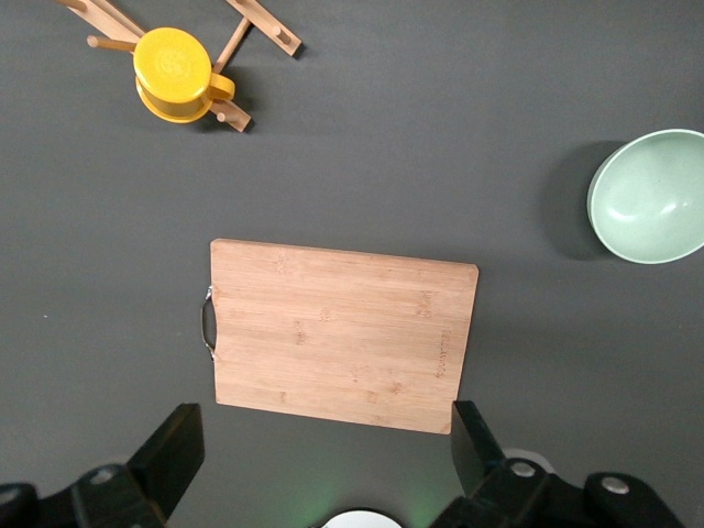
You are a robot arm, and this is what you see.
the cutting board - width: 32.4cm
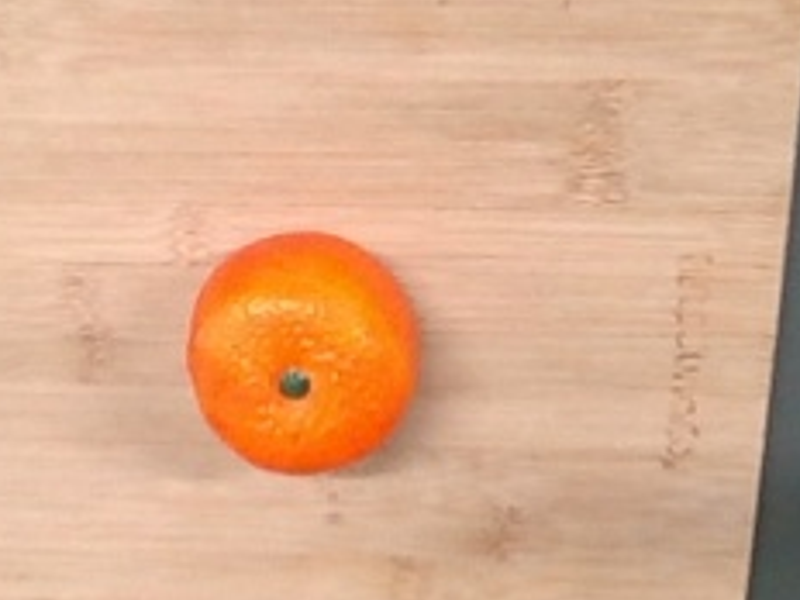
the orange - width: 6.3cm
